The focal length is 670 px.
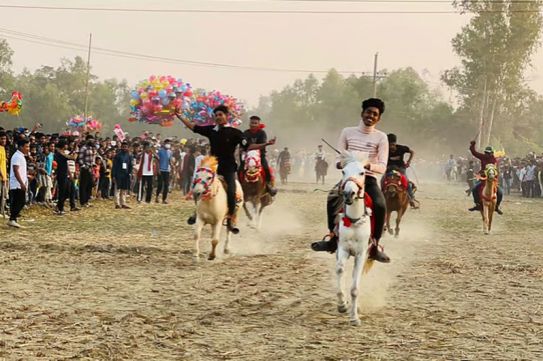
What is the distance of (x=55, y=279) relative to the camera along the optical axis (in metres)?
9.67

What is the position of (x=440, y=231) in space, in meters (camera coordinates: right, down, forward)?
(4.63, 1.40, 18.36)

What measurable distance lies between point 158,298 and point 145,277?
1543mm

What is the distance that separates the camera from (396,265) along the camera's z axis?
12.1 metres

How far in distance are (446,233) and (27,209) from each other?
1160 cm

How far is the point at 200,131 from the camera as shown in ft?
38.7

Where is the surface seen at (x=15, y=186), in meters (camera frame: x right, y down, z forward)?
(-5.85, 0.13, 15.36)

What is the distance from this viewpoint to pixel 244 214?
21.5 metres

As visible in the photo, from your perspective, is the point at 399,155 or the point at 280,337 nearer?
the point at 280,337

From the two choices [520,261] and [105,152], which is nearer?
[520,261]

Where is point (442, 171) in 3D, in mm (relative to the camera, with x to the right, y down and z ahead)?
(18450, -944, 72688)

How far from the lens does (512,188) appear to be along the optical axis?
47312 millimetres

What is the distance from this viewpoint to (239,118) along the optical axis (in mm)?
39719

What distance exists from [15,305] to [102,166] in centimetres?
1613

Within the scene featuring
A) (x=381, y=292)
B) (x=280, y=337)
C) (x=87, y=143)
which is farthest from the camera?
(x=87, y=143)

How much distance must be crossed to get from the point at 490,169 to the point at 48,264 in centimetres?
1180

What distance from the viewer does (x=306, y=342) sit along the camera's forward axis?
6.73m

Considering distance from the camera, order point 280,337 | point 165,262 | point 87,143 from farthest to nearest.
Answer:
point 87,143 > point 165,262 > point 280,337

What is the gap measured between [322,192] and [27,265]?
2537 cm

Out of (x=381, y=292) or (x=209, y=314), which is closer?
(x=209, y=314)

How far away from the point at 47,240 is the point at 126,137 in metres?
22.7

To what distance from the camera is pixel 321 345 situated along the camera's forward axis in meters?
6.66

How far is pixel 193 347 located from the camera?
21.1 feet
